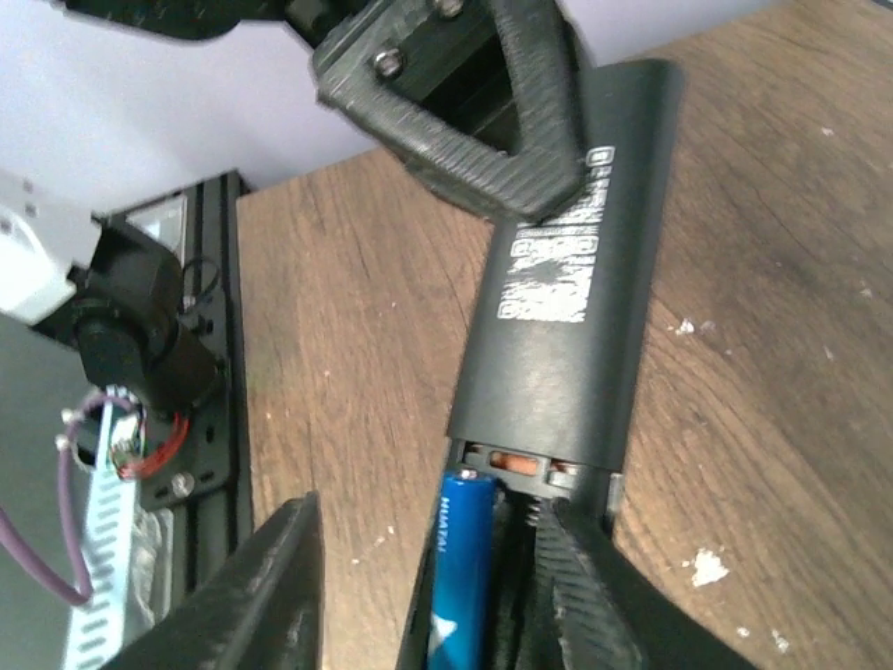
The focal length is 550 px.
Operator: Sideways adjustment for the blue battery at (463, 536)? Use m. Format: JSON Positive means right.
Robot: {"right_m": 0.002}
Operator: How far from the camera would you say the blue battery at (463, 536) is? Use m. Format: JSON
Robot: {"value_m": 0.098}
